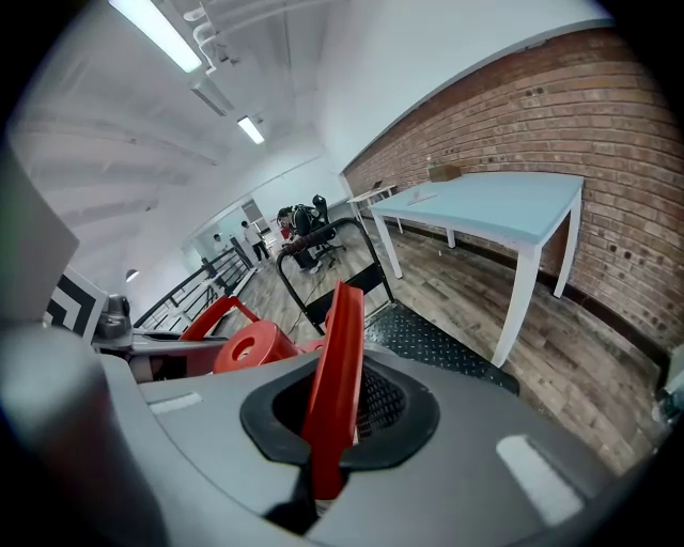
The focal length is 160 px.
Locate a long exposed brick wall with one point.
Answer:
[609,128]

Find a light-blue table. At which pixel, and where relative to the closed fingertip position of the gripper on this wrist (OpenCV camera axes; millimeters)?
(481,202), offset (520, -309, 358)

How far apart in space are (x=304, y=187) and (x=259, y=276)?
2.758 meters

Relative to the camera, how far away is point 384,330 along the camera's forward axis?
0.900 metres

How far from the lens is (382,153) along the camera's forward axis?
192.8cm

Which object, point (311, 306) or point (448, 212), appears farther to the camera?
point (311, 306)

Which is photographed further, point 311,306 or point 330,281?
point 330,281

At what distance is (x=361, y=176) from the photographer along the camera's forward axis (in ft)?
10.034

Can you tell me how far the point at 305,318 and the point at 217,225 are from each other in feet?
16.623

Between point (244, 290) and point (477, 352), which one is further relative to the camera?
point (244, 290)

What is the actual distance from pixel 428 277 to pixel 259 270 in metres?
4.452

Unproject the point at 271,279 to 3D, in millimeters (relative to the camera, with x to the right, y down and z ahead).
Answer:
(-1506, 178, 3201)

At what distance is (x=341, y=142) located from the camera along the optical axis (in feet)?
8.801

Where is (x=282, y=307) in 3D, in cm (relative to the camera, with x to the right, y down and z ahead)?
(-81.3, 48.3, 203.3)

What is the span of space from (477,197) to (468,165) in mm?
749

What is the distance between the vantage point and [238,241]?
4.503 meters

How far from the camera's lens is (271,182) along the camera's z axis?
13.073 ft

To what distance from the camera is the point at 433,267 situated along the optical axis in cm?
142.8

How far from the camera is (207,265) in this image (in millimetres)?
2883
